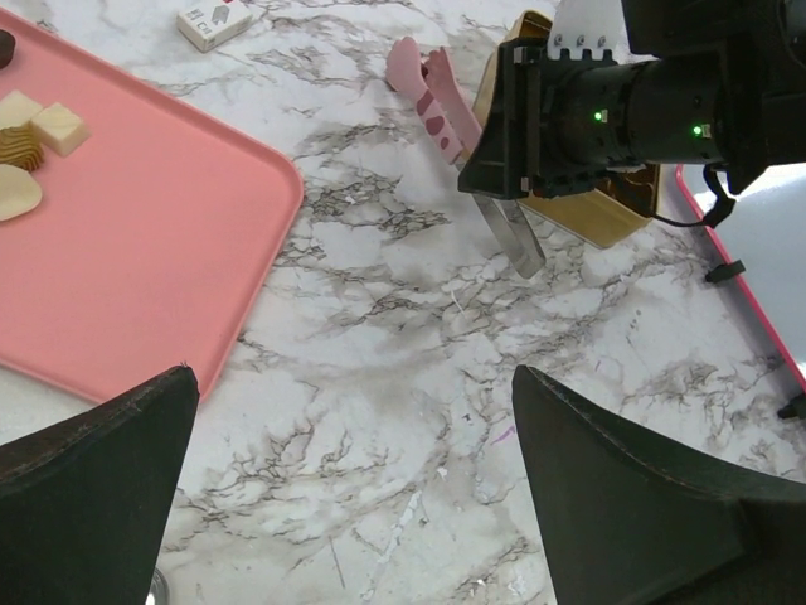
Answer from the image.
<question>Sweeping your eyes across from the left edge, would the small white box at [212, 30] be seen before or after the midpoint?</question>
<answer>before</answer>
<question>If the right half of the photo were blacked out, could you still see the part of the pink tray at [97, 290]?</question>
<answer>yes</answer>
